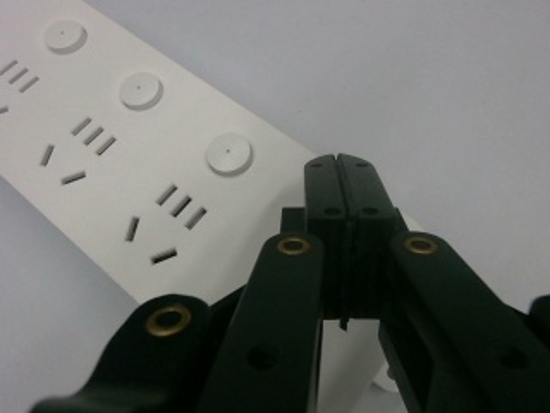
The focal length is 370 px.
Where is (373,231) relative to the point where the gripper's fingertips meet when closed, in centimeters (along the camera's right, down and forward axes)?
(0.7, 1.0, -2.6)

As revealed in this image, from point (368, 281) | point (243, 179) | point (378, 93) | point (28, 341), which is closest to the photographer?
point (368, 281)

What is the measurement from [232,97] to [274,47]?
0.110ft

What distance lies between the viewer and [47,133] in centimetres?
13.4

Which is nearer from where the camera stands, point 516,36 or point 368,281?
point 368,281

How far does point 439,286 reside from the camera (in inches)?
2.48

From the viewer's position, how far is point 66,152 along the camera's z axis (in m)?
0.131

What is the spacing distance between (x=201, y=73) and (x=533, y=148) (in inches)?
5.84

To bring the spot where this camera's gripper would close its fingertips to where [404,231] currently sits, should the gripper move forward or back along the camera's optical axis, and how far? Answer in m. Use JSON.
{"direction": "back", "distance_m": 0.022}

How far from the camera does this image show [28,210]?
0.159 meters

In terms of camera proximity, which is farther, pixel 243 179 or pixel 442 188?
pixel 442 188

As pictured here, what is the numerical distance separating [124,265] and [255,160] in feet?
0.164

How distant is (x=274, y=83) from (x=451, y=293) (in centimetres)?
13.3

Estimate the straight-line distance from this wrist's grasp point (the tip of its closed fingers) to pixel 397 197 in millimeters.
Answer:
49

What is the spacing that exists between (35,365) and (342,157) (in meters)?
0.128

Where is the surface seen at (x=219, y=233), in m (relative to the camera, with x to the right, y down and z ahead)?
(-0.016, 0.008, 0.114)

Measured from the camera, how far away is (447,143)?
149 millimetres

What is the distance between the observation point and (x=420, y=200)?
14.1 cm

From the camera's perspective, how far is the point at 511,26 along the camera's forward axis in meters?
0.167

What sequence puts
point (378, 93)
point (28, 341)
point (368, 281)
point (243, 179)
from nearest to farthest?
1. point (368, 281)
2. point (243, 179)
3. point (28, 341)
4. point (378, 93)

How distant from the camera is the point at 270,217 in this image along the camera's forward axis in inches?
4.48

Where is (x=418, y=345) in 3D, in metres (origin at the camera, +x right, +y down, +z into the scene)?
(0.026, 0.025, 0.066)

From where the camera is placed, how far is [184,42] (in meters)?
0.184

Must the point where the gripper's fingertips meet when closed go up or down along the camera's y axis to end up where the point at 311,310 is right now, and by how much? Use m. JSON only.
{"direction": "down", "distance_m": 0.021}

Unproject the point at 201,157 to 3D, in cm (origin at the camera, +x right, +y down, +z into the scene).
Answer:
(-2.3, -1.6, 12.4)

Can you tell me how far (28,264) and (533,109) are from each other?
0.705 ft

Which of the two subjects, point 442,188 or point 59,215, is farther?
point 442,188
